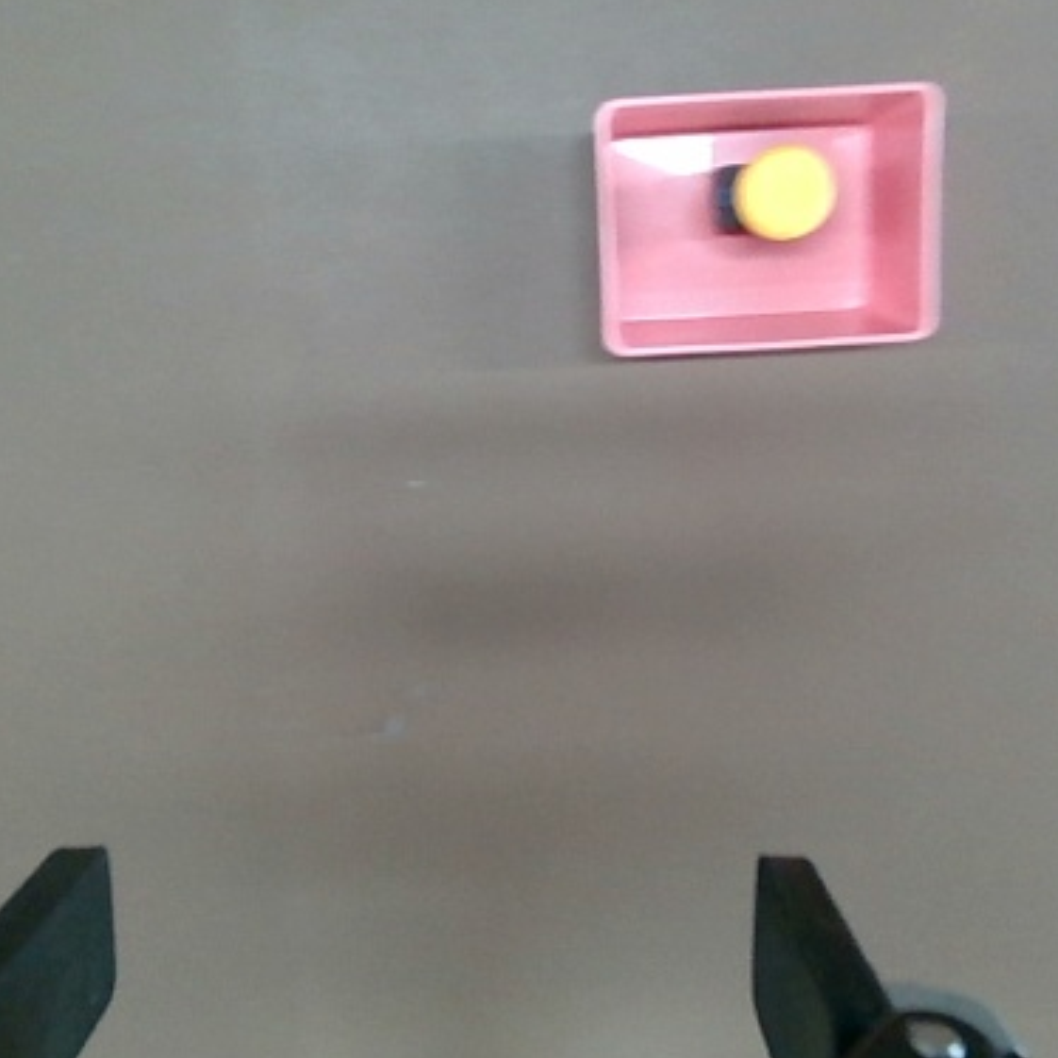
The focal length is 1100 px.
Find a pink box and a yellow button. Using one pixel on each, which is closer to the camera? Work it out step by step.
Pink box: pixel (688, 289), depth ≈ 54.3 cm
Yellow button: pixel (782, 199), depth ≈ 45.8 cm
Depths: 45.8 < 54.3
Closer to the camera: yellow button
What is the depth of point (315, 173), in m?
0.54
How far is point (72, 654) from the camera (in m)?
0.58
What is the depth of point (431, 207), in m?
0.54
